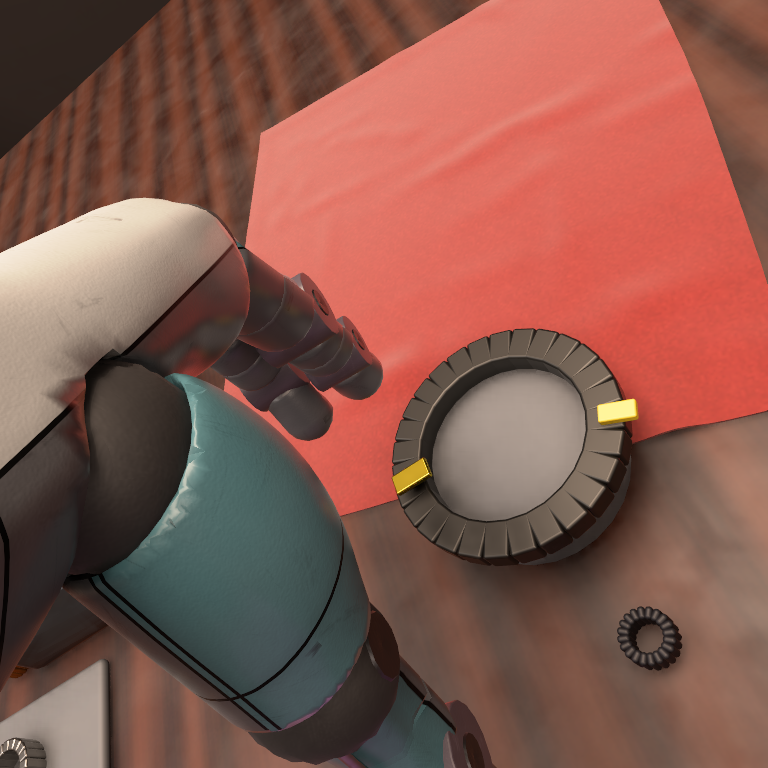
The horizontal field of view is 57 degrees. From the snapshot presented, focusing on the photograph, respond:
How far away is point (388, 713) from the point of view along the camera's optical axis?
129 mm

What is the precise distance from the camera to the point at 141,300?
10.8cm

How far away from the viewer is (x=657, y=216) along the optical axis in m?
0.366

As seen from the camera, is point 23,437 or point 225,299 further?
point 225,299

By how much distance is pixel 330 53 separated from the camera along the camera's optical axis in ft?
2.140

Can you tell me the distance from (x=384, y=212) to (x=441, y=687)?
1.029 ft

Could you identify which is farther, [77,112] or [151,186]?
[77,112]

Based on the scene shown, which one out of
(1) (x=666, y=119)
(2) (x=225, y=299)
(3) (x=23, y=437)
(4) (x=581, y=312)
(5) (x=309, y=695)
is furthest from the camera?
(1) (x=666, y=119)

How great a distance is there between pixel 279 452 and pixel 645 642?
22.5cm

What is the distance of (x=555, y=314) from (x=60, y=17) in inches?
82.52

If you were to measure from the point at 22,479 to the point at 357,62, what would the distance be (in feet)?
2.015

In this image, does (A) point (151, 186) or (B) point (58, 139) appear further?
(B) point (58, 139)

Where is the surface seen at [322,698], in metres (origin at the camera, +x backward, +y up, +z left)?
(-0.113, -0.050, 0.010)

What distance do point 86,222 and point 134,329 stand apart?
30 millimetres

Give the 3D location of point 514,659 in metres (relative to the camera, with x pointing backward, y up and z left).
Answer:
(-0.300, -0.117, -0.056)

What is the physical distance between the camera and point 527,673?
0.294m

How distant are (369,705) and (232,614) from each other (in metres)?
0.034

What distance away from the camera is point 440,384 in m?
0.335

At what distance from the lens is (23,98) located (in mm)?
2065

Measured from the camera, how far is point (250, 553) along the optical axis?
99 millimetres

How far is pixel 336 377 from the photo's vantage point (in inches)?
9.33

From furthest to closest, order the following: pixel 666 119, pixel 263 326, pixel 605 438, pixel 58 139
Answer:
pixel 58 139 > pixel 666 119 > pixel 605 438 > pixel 263 326

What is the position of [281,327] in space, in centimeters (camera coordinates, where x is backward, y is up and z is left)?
(-18.9, 1.5, 2.8)
